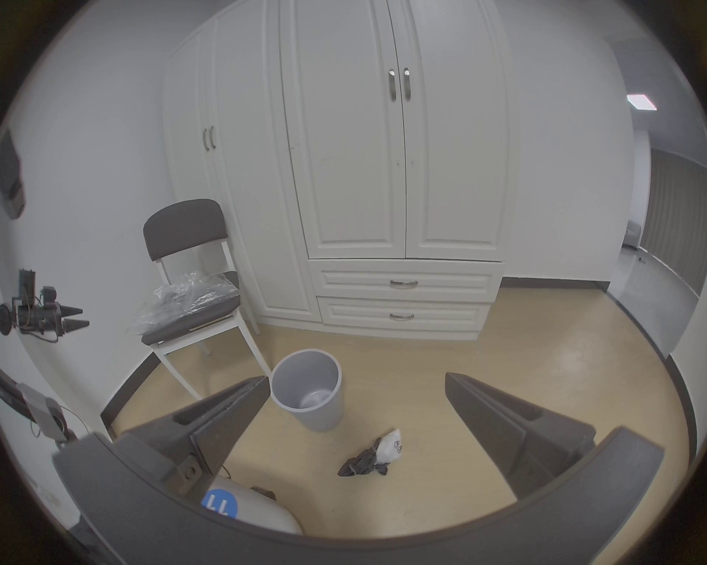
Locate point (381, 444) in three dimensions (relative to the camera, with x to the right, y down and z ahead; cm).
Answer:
(8.4, 49.1, 47.2)

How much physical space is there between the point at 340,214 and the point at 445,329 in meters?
0.695

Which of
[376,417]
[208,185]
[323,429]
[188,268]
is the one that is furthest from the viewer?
[188,268]

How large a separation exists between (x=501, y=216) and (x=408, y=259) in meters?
0.376

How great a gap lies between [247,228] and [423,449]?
43.82 inches

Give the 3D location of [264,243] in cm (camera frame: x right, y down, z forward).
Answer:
(-40.1, -17.9, 80.8)

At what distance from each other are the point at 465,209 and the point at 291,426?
1001 millimetres

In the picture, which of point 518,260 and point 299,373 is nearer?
point 299,373

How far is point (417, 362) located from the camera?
80.6 centimetres

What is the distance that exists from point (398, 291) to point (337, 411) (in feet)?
1.651

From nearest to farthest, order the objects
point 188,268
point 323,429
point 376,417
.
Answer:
point 323,429 < point 376,417 < point 188,268

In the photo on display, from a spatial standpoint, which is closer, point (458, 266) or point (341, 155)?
point (341, 155)

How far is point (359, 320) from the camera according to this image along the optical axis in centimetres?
92.0

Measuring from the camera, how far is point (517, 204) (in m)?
0.931

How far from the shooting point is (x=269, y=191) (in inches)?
26.67

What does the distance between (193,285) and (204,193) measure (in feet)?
1.556

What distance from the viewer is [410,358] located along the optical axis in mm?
829

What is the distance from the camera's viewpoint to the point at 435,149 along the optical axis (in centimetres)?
49.8

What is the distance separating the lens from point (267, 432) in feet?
1.863

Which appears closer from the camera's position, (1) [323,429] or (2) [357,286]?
(1) [323,429]

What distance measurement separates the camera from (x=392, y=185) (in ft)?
1.929

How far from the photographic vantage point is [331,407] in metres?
0.492

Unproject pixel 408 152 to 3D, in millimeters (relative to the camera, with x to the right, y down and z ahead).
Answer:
(173, -415, 521)
